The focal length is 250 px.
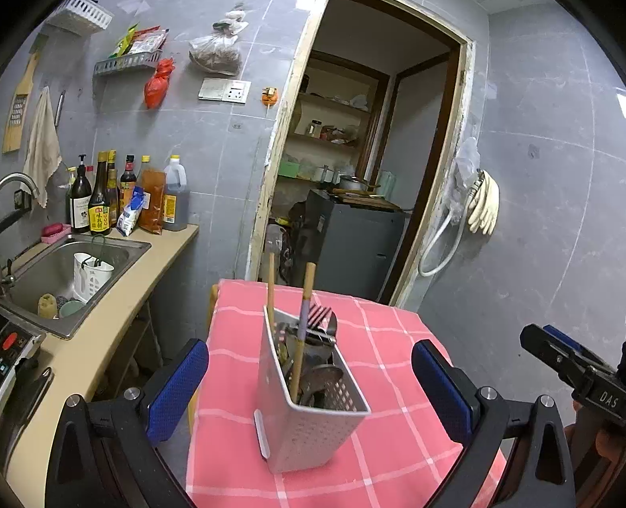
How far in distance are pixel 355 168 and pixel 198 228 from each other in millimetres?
1622

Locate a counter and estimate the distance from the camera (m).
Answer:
[111,313], 0.322 m

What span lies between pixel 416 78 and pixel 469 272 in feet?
4.98

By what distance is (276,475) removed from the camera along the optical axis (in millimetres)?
186

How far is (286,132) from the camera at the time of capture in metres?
0.79

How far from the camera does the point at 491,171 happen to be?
0.77m

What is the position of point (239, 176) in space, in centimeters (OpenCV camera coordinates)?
(-25.4, -27.3, 80.0)

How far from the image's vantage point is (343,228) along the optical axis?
1.33 m

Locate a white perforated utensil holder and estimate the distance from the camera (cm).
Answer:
(310, 397), 21.7 cm

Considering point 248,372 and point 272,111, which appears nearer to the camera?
point 248,372

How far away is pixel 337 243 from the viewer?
1356 mm

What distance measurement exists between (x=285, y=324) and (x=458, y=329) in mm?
921

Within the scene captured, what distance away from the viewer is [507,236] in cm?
68.9

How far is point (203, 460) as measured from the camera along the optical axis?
170 millimetres

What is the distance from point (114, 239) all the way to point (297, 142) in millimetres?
1787

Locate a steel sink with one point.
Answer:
[55, 277]

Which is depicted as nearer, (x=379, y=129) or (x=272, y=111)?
(x=272, y=111)

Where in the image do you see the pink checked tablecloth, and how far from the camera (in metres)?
(394, 353), 0.442 metres

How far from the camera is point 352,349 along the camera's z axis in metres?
0.42

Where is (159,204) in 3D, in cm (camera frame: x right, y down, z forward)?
(-47.5, -16.3, 64.3)

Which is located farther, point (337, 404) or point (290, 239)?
point (290, 239)
